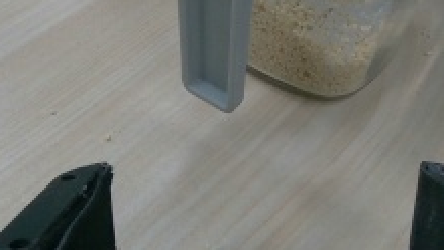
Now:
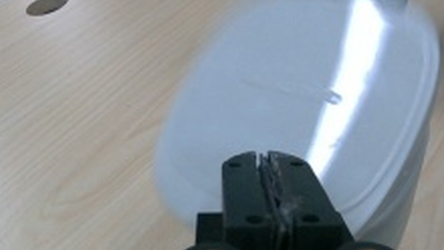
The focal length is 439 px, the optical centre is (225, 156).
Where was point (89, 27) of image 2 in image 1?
out of view
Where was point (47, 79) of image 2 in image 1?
out of view
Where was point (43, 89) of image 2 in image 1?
out of view
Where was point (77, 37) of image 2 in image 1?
out of view
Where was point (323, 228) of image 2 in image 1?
on the gripper
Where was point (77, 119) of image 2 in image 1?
out of view
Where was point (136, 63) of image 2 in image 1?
out of view
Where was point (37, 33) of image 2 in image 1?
out of view
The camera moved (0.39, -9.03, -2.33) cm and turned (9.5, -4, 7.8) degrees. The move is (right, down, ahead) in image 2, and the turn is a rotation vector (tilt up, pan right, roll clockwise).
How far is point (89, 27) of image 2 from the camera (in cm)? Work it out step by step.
In image 1: out of view, so can't triangulate
Depth by eye: about 44.9 cm
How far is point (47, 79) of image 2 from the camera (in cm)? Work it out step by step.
In image 1: out of view, so can't triangulate
Depth by eye: about 39.2 cm
